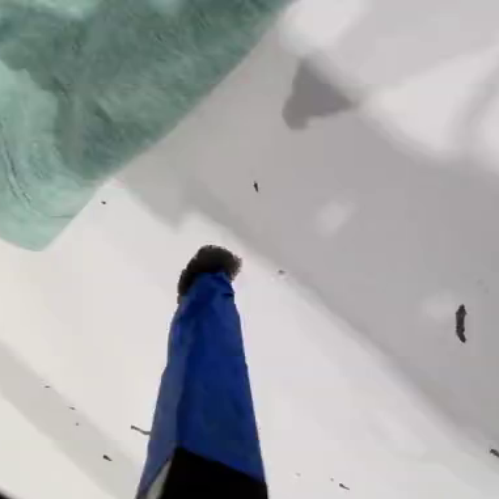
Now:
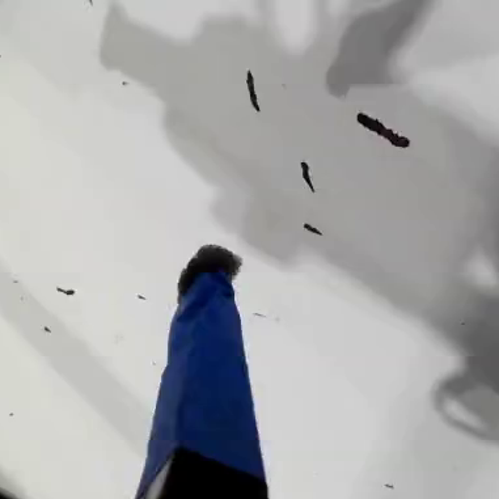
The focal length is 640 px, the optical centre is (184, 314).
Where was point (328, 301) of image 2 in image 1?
[481, 496]
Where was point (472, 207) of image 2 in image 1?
out of view
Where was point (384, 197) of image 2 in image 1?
out of view
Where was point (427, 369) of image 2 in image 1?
out of view
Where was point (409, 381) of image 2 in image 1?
out of view
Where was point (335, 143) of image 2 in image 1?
out of view
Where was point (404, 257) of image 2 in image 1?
out of view
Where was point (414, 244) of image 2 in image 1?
out of view
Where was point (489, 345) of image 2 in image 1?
out of view
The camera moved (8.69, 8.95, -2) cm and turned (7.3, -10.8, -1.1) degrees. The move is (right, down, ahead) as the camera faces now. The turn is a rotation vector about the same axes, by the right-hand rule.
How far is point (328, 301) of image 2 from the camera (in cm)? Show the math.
In image 1: (481, 496)
Lens distortion: small
Corrected for the turn = (481, 496) rotated by (-7.3, 10.8, 1.1) degrees = (659, 625)
Disparity in x = 659 - 328 = 331 px
Pixels from centre = 659 - 184 = 475 px
Depth = (focal length × move right - pixels from centre × move ahead) / disparity = (640 × 8.69 - 475 × (-2)) / 331 = (5561.6 - (-950)) / 331 = 6511.6 / 331 = 19.7 cm
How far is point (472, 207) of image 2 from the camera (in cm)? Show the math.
In image 1: out of view, so can't triangulate
Estimated depth ≈ 16.2 cm
